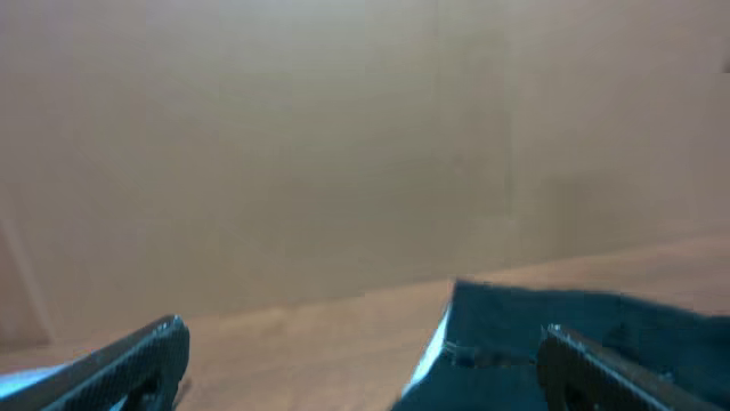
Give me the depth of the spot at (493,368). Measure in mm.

450

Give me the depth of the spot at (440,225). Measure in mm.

680

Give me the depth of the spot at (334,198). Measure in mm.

632

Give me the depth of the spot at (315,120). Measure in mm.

592

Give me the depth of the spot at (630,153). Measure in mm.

710

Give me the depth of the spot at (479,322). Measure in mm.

549

